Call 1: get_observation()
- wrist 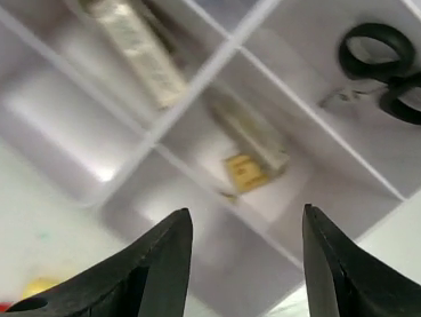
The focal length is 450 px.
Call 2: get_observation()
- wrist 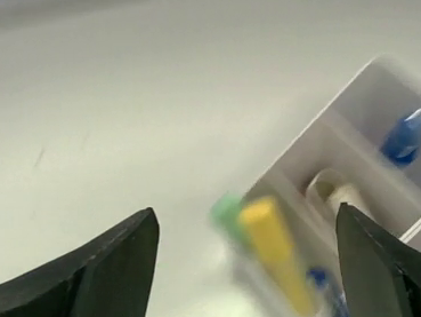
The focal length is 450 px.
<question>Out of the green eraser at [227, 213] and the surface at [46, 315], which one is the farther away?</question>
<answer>That would be the green eraser at [227, 213].</answer>
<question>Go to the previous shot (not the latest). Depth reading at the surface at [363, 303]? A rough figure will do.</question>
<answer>Around 3 inches.</answer>
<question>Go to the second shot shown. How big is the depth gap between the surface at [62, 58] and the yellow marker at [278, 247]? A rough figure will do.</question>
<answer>8 inches farther.</answer>
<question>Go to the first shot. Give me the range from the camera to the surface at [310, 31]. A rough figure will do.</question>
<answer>9 inches, roughly.</answer>
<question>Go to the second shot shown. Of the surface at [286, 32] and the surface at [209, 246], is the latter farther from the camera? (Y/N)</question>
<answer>N</answer>
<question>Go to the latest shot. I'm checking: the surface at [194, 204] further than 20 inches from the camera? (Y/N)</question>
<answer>N</answer>
